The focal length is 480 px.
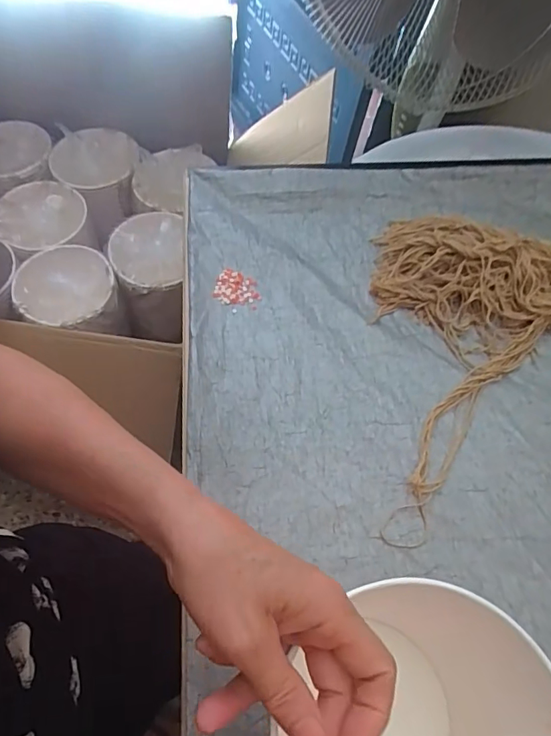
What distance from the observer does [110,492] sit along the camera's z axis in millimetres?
274

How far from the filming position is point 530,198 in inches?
26.55

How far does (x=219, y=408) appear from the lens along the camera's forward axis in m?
0.472

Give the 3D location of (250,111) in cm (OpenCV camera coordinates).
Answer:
(-9.8, -86.0, 176.1)

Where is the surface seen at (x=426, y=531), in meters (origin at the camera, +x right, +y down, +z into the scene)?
(0.132, 0.149, 0.433)

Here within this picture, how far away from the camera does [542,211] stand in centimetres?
67.0

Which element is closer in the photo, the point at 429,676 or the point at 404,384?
the point at 429,676

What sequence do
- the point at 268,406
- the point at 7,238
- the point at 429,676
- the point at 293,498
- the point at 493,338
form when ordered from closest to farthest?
the point at 429,676 < the point at 293,498 < the point at 268,406 < the point at 493,338 < the point at 7,238

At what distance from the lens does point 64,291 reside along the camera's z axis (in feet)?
2.448

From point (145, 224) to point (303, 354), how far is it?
454mm

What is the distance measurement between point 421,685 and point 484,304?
0.383 m

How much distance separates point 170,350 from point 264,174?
270 millimetres

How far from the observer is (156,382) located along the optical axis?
71.3 cm

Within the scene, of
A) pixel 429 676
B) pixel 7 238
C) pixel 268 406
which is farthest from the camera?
pixel 7 238

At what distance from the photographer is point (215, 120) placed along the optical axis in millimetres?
1219

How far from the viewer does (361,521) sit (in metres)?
0.433

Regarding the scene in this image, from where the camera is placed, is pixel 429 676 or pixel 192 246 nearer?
pixel 429 676

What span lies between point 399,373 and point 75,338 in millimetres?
467

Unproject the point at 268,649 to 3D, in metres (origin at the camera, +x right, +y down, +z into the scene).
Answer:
(-0.003, 0.136, 0.217)

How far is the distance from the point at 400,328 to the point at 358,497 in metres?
0.202

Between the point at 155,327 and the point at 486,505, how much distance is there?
1.898 feet

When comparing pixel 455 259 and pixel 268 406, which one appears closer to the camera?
pixel 268 406

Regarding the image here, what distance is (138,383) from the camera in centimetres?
70.9
